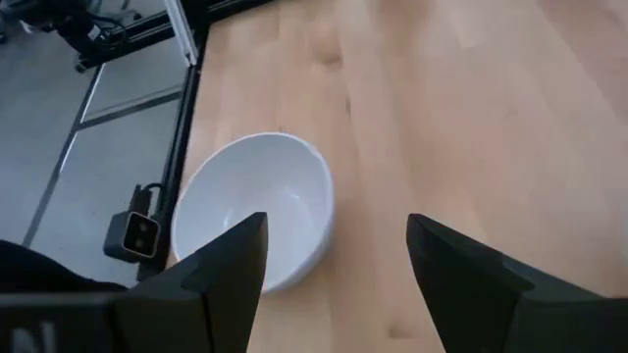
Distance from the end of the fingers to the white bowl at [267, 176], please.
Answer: 8.9 inches
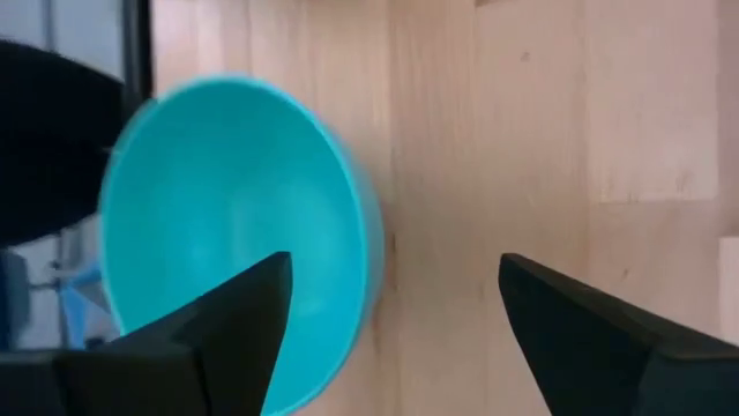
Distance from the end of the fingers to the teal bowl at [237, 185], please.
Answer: 5.6 inches
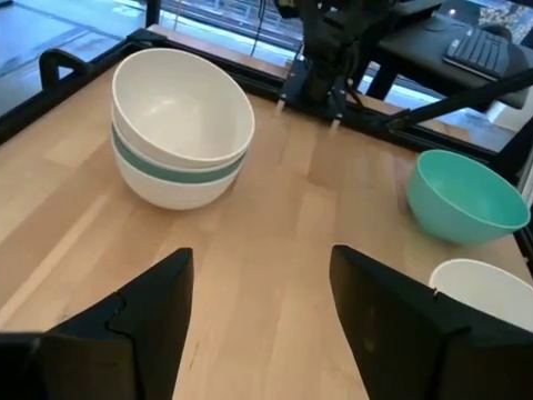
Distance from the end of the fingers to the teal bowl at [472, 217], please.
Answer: 16.6 inches
